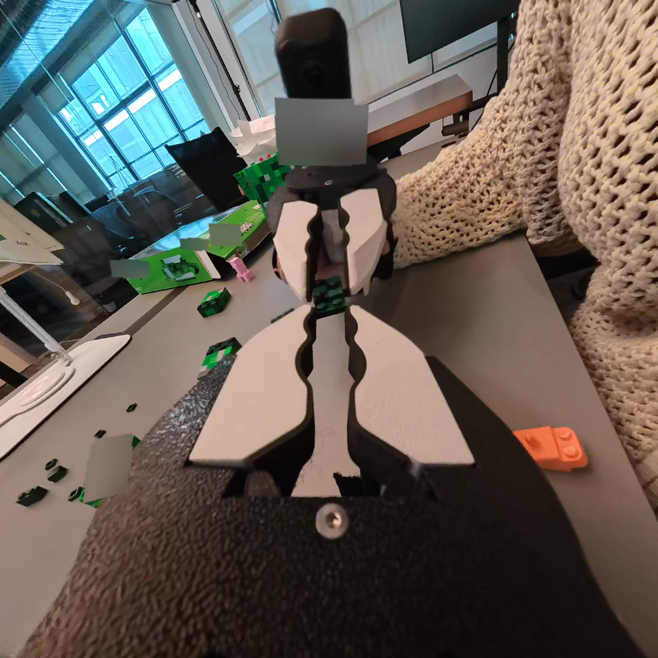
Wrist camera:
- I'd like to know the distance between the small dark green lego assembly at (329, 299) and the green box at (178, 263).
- 50.0 centimetres
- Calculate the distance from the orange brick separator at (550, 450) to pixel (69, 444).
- 40.9 centimetres
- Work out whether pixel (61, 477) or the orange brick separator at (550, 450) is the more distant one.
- Pixel (61, 477)
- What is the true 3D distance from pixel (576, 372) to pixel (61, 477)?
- 41.0 centimetres
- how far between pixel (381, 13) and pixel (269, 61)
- 140.1 centimetres
